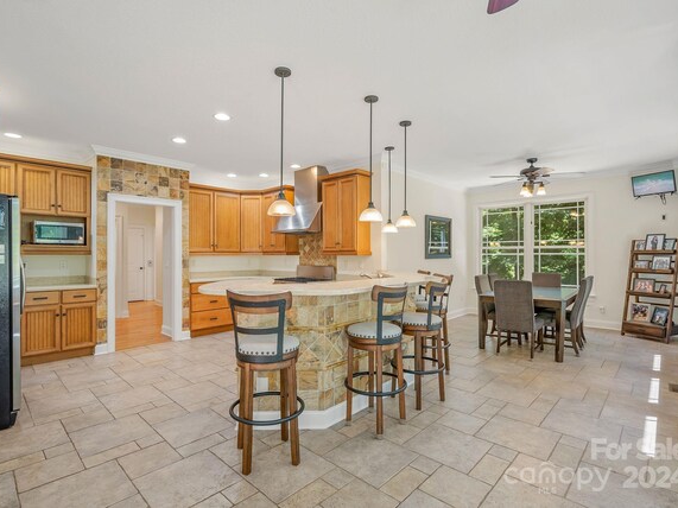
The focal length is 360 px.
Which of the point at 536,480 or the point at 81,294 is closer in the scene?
the point at 536,480

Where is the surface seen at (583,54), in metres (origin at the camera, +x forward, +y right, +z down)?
(2.55, 1.70, -1.39)

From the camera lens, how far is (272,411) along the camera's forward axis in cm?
272

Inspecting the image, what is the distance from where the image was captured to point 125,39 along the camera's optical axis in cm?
234

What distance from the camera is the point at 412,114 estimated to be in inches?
142

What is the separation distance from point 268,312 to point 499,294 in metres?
3.41

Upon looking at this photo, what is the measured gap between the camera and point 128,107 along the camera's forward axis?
338cm

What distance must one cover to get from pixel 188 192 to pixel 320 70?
3.57 meters

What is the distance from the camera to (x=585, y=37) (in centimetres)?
235

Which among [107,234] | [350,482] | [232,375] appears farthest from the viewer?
[107,234]

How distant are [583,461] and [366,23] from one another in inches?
120

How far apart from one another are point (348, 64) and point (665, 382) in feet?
14.0

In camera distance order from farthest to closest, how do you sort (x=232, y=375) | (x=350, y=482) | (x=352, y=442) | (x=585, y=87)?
1. (x=232, y=375)
2. (x=585, y=87)
3. (x=352, y=442)
4. (x=350, y=482)

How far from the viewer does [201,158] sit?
17.1 feet

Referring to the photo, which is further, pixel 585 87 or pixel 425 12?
pixel 585 87

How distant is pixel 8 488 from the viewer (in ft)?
6.61

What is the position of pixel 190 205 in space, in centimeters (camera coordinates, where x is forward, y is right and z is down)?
(583, -241, -78)

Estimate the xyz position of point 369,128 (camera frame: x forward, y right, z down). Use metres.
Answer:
(3.96, 0.33, -1.37)

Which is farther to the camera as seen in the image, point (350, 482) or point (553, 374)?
point (553, 374)

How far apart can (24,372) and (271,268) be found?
3.98 m

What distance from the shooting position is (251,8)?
205 cm

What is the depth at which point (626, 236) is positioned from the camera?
592cm

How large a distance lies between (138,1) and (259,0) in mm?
675
